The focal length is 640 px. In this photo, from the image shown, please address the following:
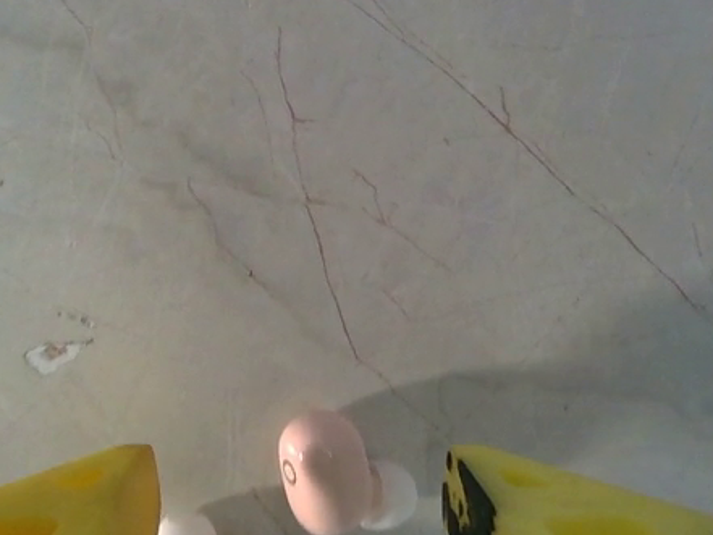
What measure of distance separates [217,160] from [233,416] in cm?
4.7

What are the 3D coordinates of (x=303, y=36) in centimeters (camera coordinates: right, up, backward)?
(-1.0, 4.1, -11.1)

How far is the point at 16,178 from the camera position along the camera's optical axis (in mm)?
104

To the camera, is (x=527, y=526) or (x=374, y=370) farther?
(x=374, y=370)

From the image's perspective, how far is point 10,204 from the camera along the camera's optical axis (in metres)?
0.10

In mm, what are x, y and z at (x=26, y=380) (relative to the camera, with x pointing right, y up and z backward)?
(-59, -20, -108)

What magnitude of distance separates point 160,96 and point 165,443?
0.06 meters

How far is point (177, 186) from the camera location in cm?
11.0

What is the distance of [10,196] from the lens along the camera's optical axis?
0.10 metres

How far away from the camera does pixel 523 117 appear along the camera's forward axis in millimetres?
121

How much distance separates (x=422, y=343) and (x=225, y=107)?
57 mm

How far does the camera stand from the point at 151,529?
90 millimetres

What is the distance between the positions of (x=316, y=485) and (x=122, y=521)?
4.2 cm

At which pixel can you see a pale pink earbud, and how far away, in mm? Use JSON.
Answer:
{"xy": [325, 471], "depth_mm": 113}

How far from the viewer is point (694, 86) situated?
12.7cm

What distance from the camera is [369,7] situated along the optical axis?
11.3cm

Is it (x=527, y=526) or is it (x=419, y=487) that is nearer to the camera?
(x=527, y=526)
